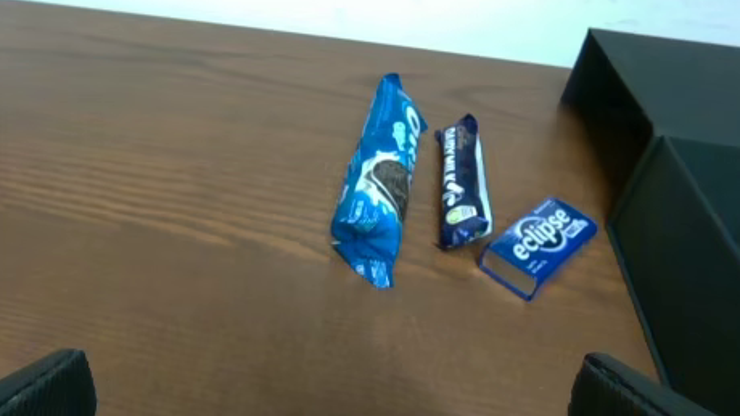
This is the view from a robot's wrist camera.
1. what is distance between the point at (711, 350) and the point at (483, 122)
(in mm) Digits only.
275
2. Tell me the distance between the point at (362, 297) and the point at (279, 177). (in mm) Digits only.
125
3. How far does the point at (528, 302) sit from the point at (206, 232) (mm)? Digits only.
206
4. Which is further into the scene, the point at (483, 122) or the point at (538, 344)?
point at (483, 122)
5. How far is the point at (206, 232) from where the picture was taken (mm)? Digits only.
334
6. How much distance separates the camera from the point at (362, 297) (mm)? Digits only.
310
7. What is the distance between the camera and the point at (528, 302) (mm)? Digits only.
323
